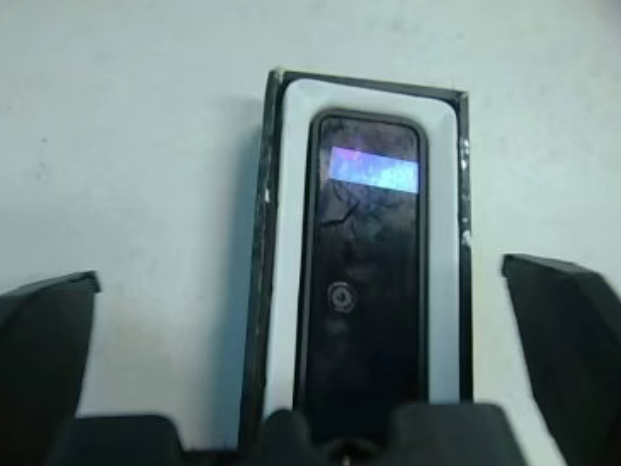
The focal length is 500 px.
the box seen at (x=363, y=261) distance from lens:
0.111 meters.
range to the spot at (x=126, y=237):
0.128 meters.
the spot at (x=387, y=70) rearward offset from the spot at (x=38, y=128):
0.020 meters.
camera depth of the spot at (x=41, y=174):
0.130 meters.
